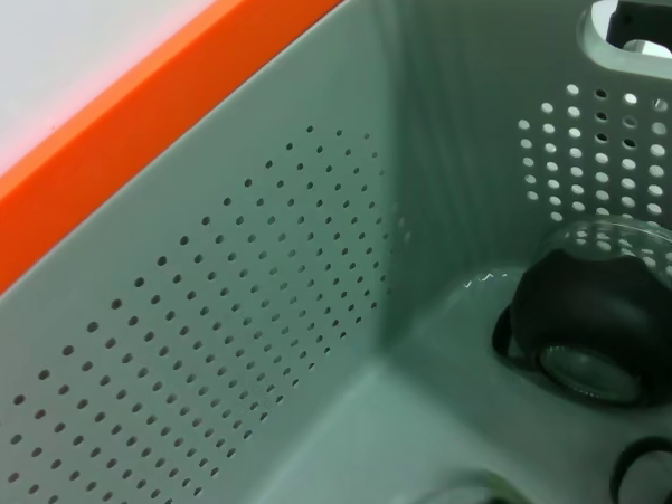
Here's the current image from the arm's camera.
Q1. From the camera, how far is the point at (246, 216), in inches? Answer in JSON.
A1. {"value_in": 9.6}

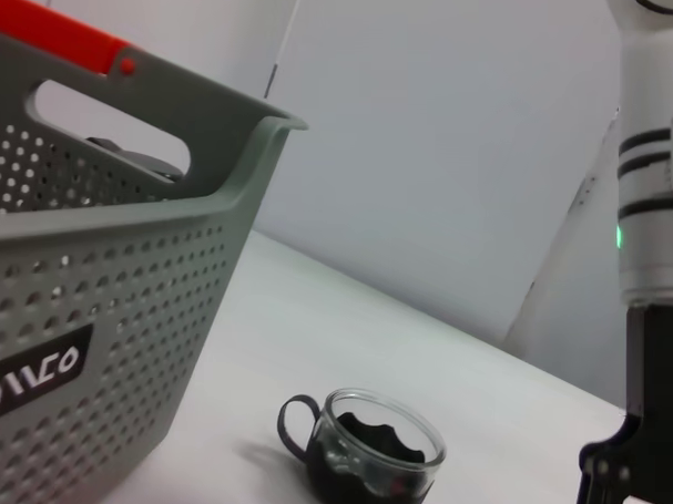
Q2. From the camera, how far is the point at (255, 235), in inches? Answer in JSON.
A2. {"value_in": 34.1}

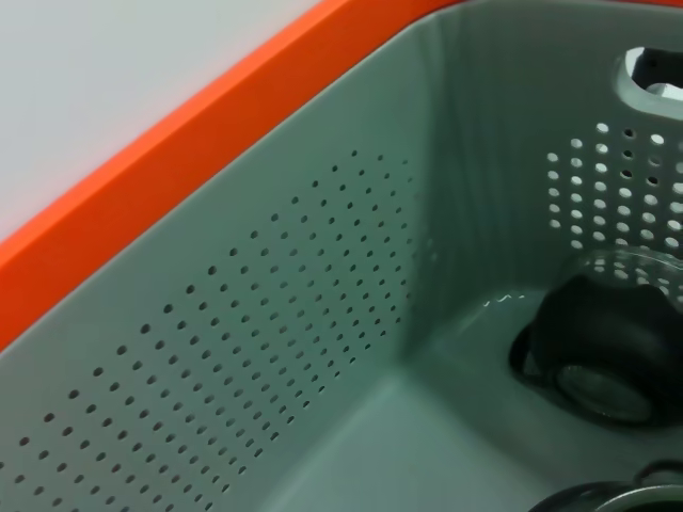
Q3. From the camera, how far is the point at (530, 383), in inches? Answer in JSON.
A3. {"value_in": 12.3}

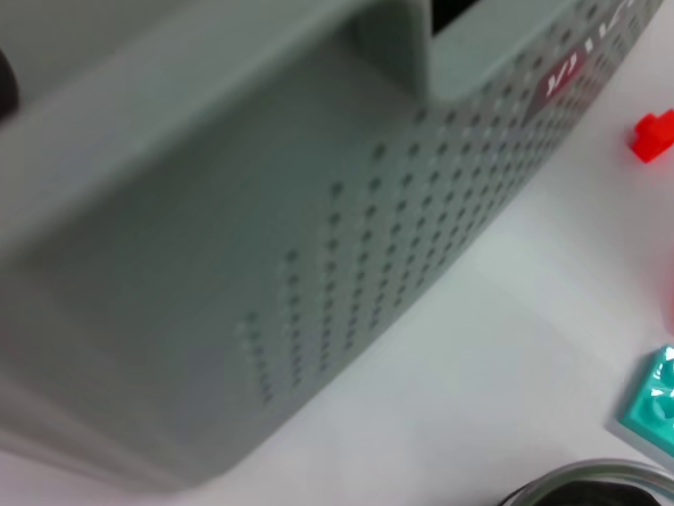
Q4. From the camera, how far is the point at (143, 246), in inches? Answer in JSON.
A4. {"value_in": 3.1}

